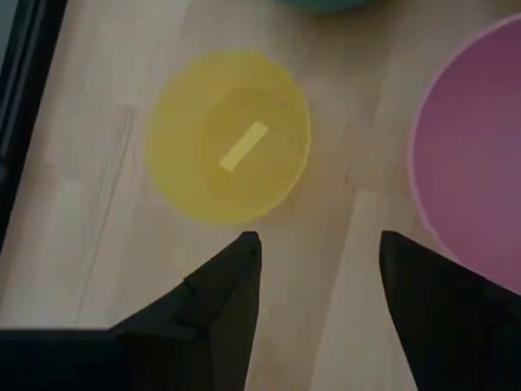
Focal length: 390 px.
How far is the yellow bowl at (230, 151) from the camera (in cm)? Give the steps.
Actual span ≈ 12.4 cm
Edges: (228, 51), (228, 224)
Span in the image = 224 − 51 = 173 px
Depth = focal length × actual span ÷ span in the image = 390 × 12.4 ÷ 173 = 28.0 cm
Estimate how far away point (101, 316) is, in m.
0.318
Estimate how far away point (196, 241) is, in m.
0.305
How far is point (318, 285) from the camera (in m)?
0.280
